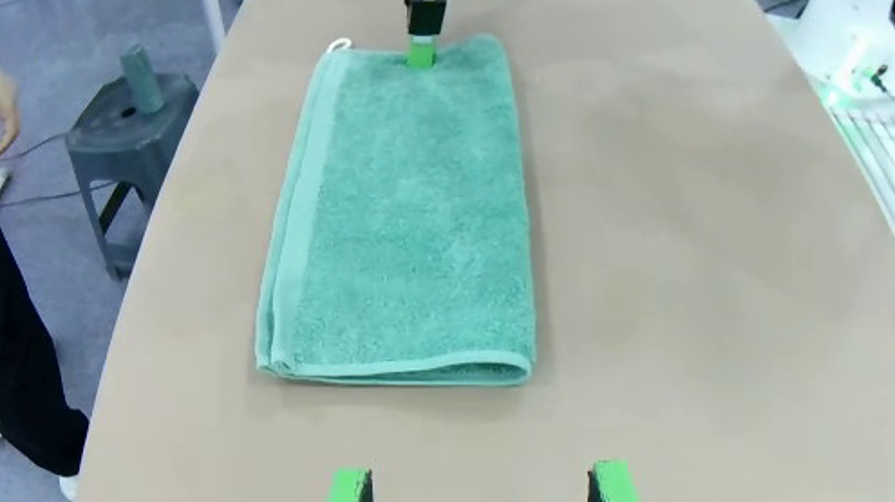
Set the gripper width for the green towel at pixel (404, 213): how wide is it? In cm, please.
17.7
